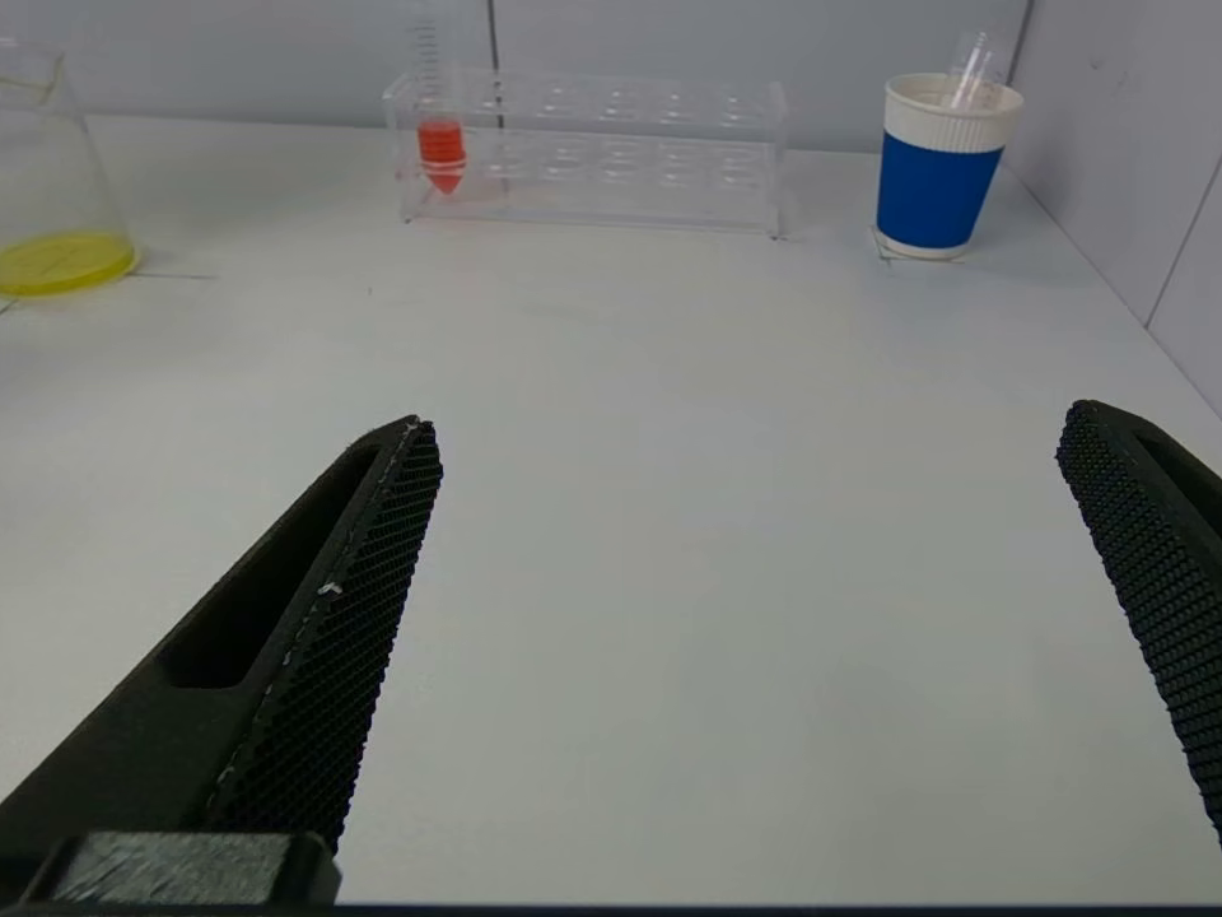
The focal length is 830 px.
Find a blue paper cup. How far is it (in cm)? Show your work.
Location: (942, 144)
Edge pixels: (942, 259), (953, 111)
Size in the image = sqrt((953 - 942)^2 + (259 - 111)^2) = 148 px
Actual size: about 8.8 cm
Distance = focal length * actual size / size in the image = 830 * 8.8 / 148 = 49.4 cm
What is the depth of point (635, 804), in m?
0.22
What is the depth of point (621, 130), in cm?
65.9
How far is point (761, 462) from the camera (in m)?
0.34
